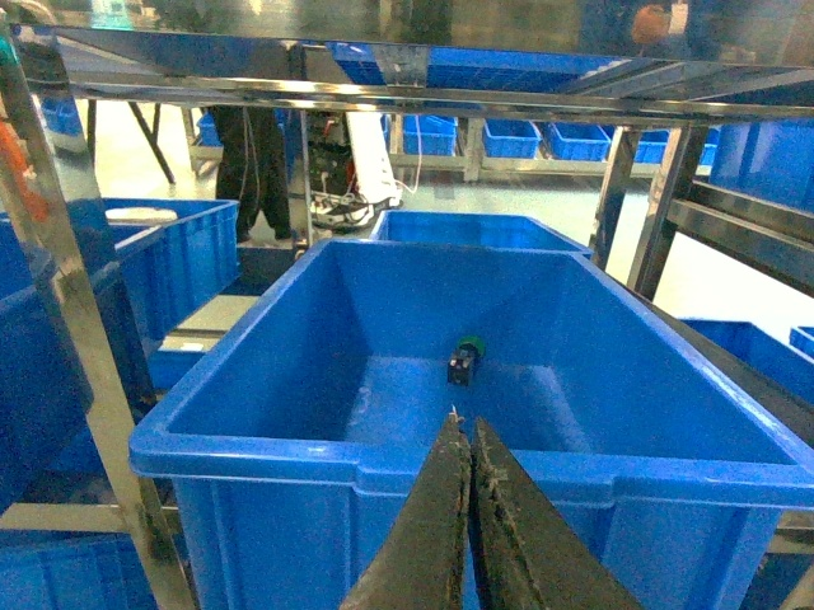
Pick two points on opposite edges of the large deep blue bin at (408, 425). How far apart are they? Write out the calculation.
Actual size: about 35.0 cm
Edge pixels: (139, 425), (781, 425)
Size in pixels = 781 - 139 = 642 px
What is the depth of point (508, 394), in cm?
65.6
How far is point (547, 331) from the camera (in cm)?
71.9
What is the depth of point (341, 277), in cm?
69.9
